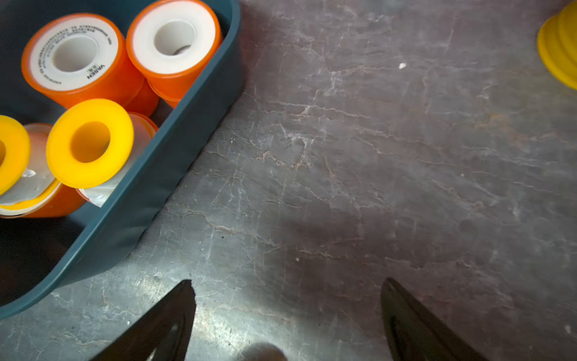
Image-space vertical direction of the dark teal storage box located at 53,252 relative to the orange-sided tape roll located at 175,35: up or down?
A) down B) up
A
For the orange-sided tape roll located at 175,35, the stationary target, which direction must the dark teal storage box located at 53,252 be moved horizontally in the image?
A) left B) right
B
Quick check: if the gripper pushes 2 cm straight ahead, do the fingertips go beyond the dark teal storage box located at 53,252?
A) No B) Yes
A
